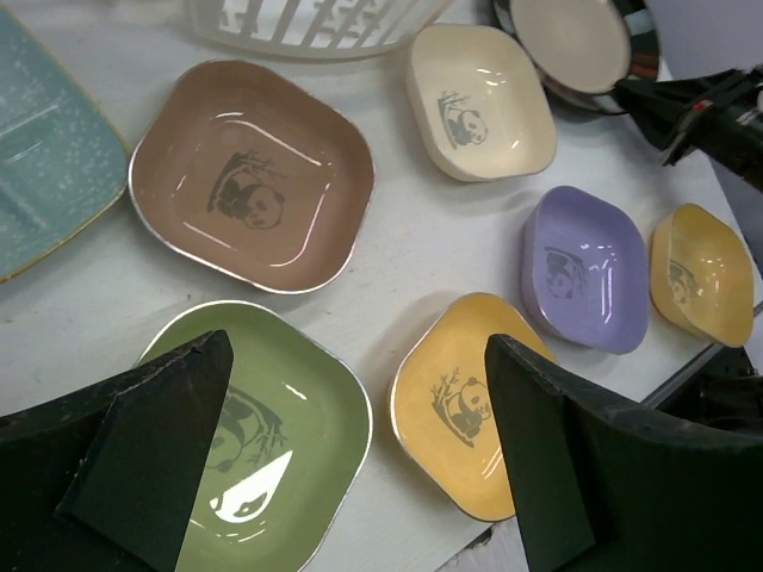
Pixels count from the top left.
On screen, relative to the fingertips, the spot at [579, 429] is lower.
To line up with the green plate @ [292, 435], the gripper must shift left.
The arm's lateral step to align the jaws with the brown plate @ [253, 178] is 3 inches to the left.
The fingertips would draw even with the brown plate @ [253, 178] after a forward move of 7 inches.
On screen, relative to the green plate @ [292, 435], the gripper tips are higher.
